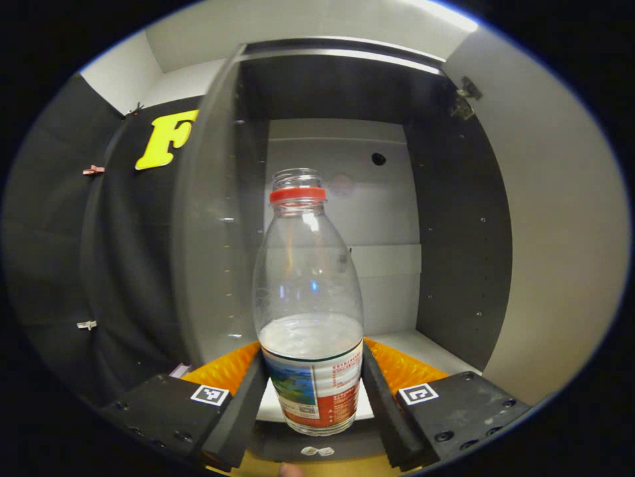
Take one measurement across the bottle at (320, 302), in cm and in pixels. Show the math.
Actual size ~ 5.7 cm
Endpoints: (253, 302), (362, 302)
Size in pixels = 362 - 253 = 109 px
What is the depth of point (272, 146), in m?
0.47
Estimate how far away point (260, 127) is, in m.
0.39
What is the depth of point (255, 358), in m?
0.11
